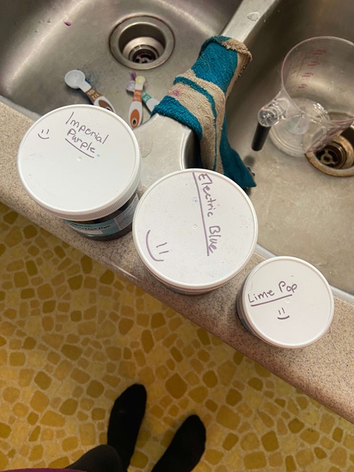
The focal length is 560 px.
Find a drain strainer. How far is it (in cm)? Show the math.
Pixel: (141, 42)
Edge pixels: (110, 44), (173, 41)
Apparent span = √((173 - 110)² + (44 - 41)²) = 63 px
Actual span ≈ 9.9 cm
Distance from the camera = focal length × actual span / apparent span = 560 × 9.9 / 63 = 88.0 cm
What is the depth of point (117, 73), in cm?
85.7
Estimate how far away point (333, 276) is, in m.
0.77
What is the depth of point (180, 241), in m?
0.52
